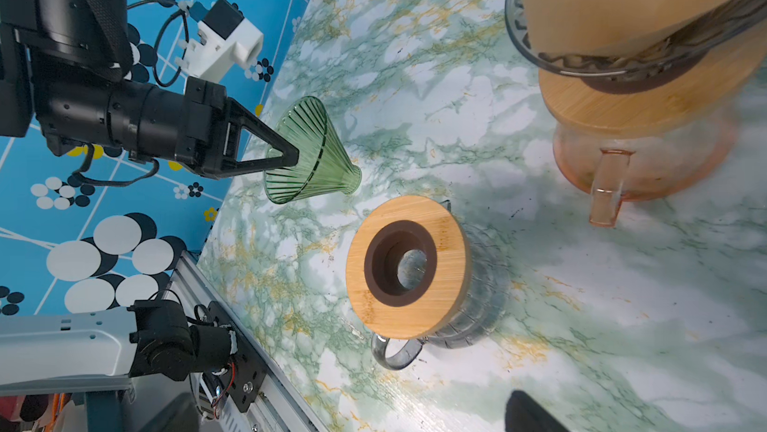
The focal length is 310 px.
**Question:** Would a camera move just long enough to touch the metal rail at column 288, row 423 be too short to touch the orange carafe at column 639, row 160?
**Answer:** no

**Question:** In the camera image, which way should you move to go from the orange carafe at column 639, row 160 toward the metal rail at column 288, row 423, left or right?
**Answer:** left

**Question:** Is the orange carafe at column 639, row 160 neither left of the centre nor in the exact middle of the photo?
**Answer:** yes

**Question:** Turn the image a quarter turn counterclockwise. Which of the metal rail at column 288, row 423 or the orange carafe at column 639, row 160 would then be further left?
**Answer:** the orange carafe

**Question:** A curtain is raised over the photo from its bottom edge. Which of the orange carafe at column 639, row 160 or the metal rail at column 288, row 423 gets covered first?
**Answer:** the metal rail

